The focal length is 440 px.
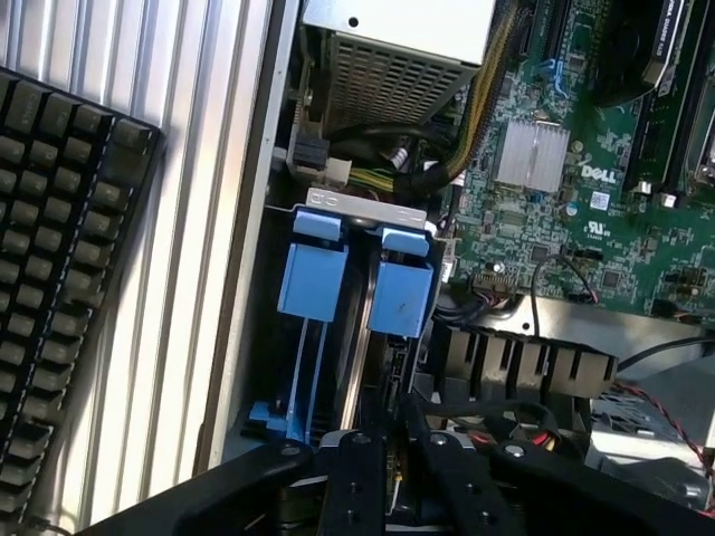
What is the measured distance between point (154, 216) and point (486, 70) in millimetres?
235

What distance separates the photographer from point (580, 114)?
0.998ft

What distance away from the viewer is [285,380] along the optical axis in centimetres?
20.6

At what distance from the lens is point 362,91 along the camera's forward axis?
19.7 centimetres

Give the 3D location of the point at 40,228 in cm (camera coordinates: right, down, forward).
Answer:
(-19.5, -2.8, 26.8)

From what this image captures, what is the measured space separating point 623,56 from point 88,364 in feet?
1.33

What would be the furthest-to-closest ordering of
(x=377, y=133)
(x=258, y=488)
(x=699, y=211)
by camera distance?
(x=699, y=211), (x=377, y=133), (x=258, y=488)

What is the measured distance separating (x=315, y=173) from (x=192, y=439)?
24.0 cm

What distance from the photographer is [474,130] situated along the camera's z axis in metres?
0.22

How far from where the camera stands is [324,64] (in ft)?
0.57

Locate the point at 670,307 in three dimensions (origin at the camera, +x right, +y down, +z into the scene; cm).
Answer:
(22.6, 2.5, 31.3)

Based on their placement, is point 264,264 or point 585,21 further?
point 585,21

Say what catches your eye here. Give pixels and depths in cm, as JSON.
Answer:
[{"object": "disk", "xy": [356, 363], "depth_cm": 17.6}, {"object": "keyboard", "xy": [56, 280], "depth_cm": 27.8}]

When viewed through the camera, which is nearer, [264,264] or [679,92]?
[264,264]

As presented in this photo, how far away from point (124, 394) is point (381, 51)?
301mm

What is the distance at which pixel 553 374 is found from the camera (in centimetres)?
24.2

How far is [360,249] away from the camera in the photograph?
0.18 meters

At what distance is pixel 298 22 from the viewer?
0.472 ft
